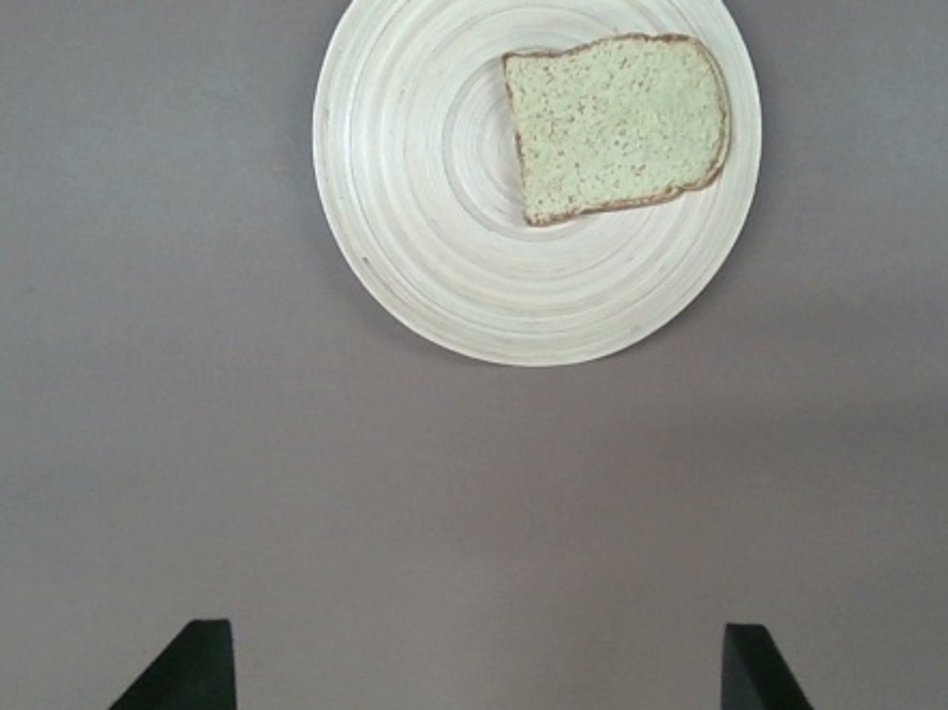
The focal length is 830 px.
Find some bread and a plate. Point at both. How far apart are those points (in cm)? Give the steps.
Bread: pixel (620, 114), depth ≈ 55.4 cm
Plate: pixel (417, 166), depth ≈ 58.5 cm
Offset in the image plane ≈ 14.3 cm
Depth offset = 58.5 − 55.4 = 3.1 cm
Straight-line distance = √(offset in the image plane² + depth offset²) = √(14.3² + 3.1²) = 14.6 cm
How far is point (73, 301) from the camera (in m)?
0.62
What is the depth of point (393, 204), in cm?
58.6
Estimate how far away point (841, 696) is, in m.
0.66
